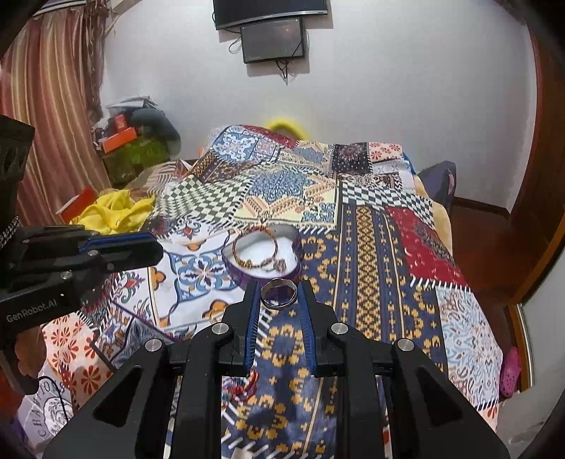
Estimate how far from the lens the spot at (439, 150) is. A rough figure will do. ~112 centimeters
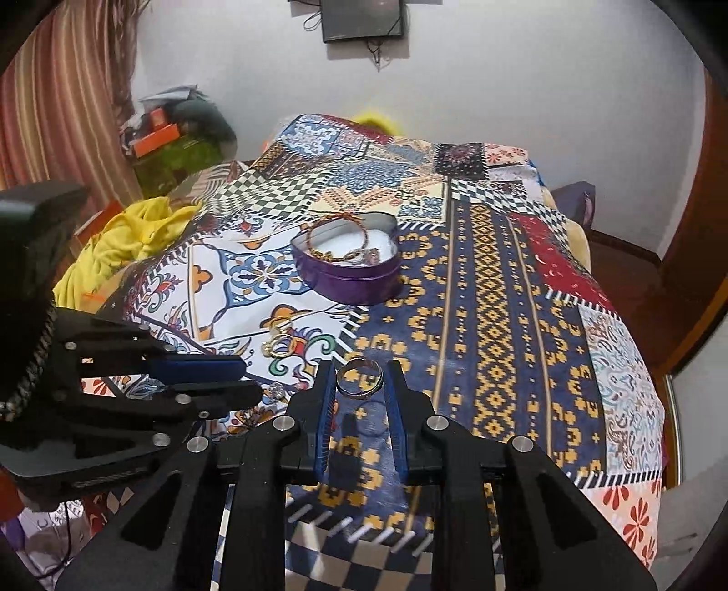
Estimate how far from the lens the spot at (554, 182) is. A rough figure will do. ~114 centimeters
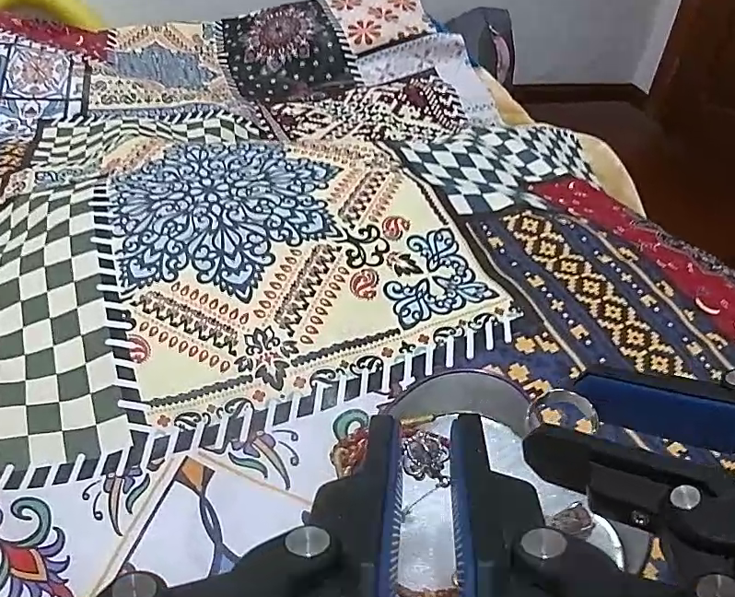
Estimate how far from the lens the spot at (111, 163) is. A rough figure will do. ~33 centimeters
